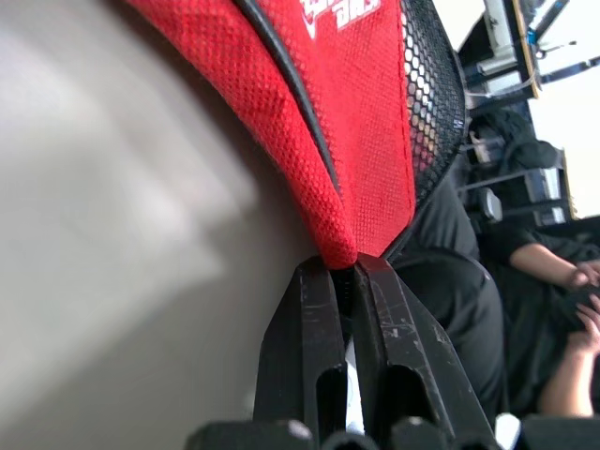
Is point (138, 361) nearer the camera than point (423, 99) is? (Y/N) Y.
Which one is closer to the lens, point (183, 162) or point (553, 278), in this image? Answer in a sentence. Between point (553, 278) and point (183, 162), the nearer to the camera turns out to be point (183, 162).
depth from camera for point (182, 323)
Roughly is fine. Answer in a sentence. Measured from the camera, point (182, 323) is 8 cm away.
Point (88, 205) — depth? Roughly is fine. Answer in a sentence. The camera is separated from point (88, 205) by 7 cm.
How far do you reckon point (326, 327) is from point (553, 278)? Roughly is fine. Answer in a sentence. From point (326, 327) to point (553, 278) it is 103 cm.
